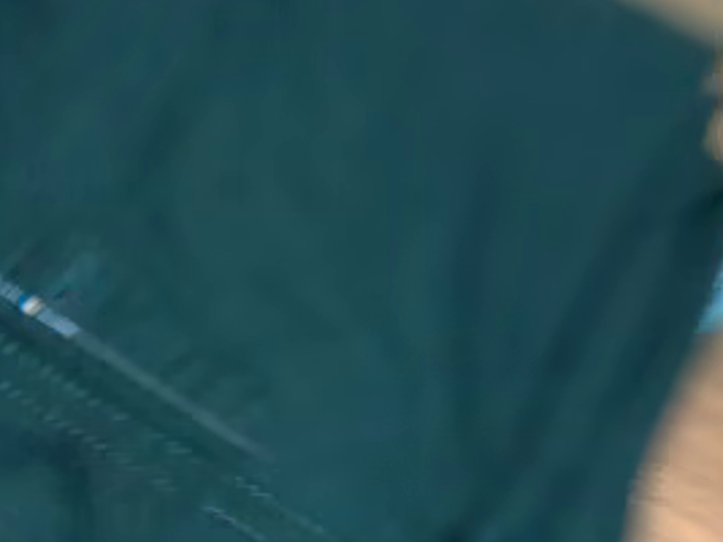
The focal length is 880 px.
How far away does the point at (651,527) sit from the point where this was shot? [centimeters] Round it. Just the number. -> 28
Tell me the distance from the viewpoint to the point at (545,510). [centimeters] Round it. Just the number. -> 28
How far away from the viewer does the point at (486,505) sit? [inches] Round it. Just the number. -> 11
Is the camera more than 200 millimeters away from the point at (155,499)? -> yes
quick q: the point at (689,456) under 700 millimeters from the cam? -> yes
